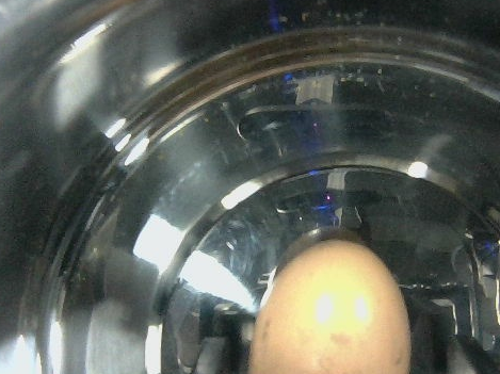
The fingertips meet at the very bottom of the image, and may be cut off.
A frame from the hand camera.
What lateral offset do the fingertips have to make up to be aligned with the egg in mm? Format: JSON Use signs: + is right. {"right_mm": -4}
